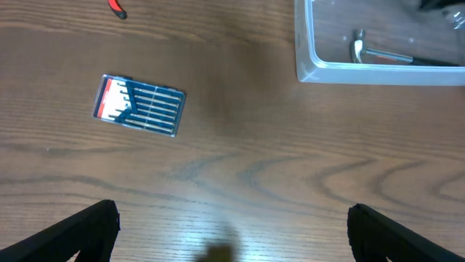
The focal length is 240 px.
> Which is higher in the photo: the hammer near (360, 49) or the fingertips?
the hammer near (360, 49)
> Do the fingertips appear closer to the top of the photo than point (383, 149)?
no
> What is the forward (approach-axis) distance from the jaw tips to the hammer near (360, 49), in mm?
about 340 mm
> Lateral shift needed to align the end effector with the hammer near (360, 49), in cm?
right 20.9 cm
